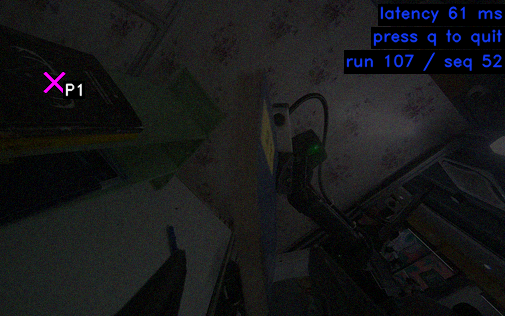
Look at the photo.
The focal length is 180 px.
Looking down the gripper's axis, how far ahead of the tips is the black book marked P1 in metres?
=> I'd say 0.179 metres.
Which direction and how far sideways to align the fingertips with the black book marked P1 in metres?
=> Something like 0.240 metres left.
